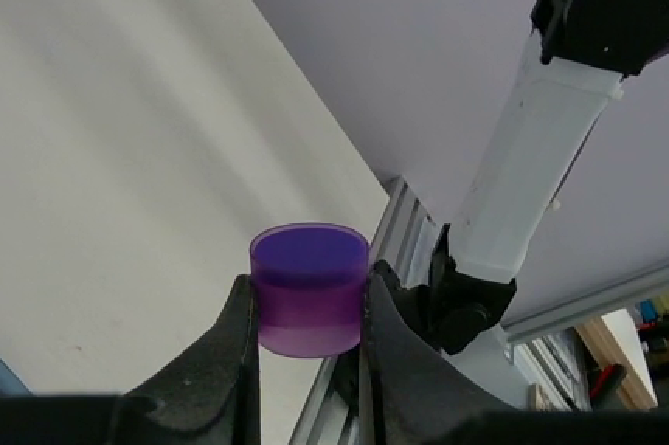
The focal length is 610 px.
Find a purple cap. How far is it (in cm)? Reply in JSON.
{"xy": [308, 265], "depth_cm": 13.0}
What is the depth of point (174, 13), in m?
0.574
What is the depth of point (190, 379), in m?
0.089
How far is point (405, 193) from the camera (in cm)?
83.9
